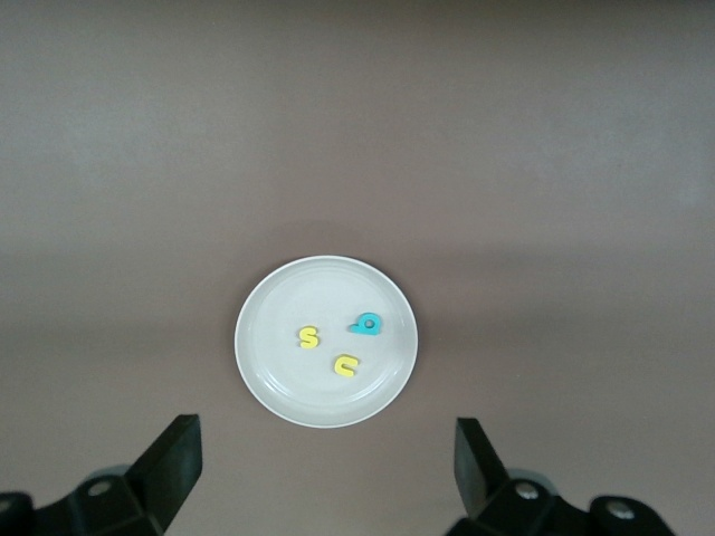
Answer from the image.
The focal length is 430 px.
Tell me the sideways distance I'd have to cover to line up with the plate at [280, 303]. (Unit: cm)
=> 7.3 centimetres to the left
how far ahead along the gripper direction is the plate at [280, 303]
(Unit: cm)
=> 31.3 centimetres
